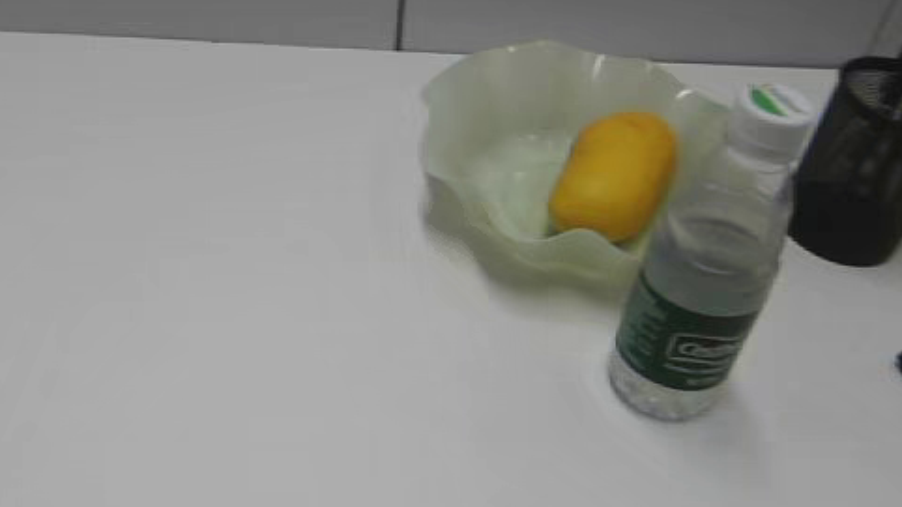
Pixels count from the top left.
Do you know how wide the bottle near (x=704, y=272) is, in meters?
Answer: Just about 0.058 meters.
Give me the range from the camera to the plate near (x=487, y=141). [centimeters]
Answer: About 61.1 centimeters.
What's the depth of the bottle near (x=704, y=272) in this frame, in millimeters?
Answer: Its depth is about 411 millimeters.
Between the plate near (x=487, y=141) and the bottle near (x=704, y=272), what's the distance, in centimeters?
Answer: That's roughly 24.3 centimeters.
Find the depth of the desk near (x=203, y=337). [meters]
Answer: The depth is 0.478 meters.
